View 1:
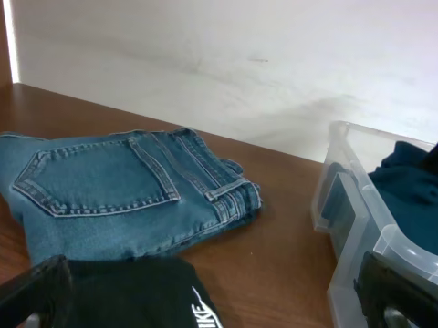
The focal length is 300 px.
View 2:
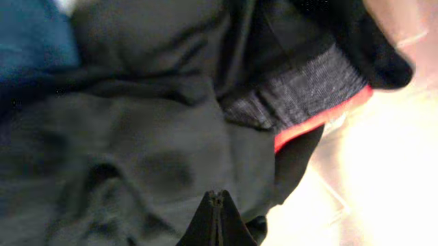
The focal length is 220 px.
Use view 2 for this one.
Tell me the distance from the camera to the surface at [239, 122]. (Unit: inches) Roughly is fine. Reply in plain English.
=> I'd say 6 inches.
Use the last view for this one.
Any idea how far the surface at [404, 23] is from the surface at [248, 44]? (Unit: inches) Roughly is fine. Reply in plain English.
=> I'd say 8 inches.
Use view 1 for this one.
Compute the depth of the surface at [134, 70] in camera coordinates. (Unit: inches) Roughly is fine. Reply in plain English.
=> 24 inches, roughly.
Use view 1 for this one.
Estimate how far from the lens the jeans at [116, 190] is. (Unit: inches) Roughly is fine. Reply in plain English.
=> Somewhere near 12 inches.
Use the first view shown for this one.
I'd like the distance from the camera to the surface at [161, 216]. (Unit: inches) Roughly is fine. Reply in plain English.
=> Maybe 12 inches.
